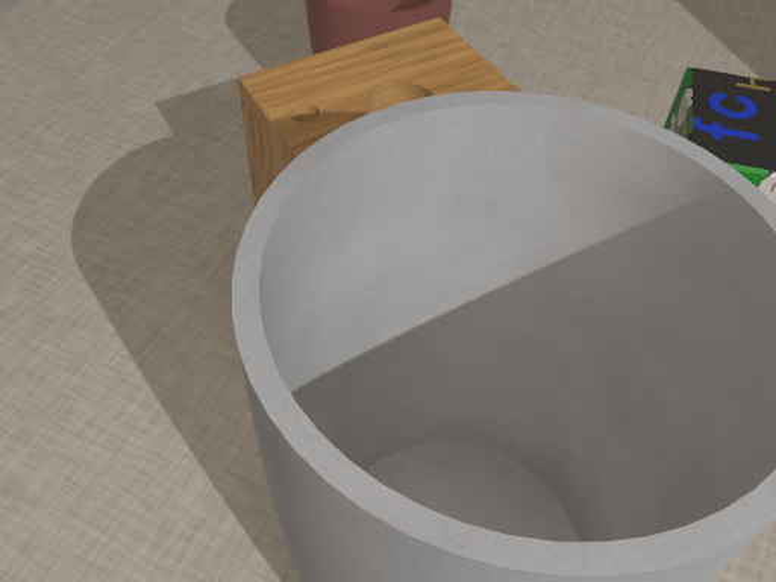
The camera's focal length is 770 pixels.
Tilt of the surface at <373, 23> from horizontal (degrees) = 89
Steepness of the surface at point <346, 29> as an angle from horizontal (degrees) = 89
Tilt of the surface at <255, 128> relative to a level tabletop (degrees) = 90
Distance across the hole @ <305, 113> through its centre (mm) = 8
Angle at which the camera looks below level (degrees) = 51
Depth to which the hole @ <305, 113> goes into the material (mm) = 5
